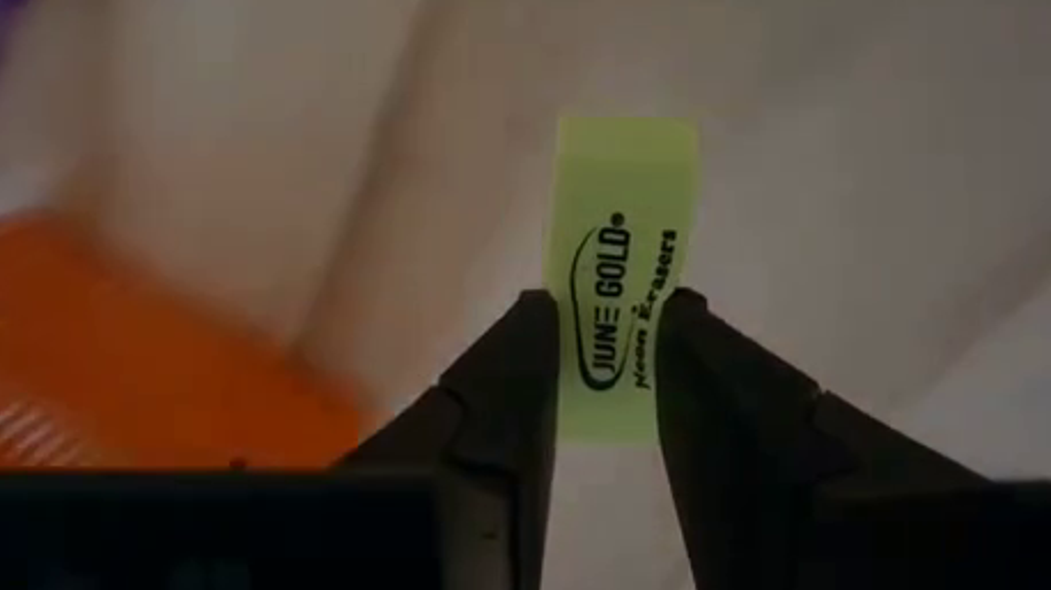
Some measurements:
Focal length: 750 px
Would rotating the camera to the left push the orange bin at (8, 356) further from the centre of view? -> no
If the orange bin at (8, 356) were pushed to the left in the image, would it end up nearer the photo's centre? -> no
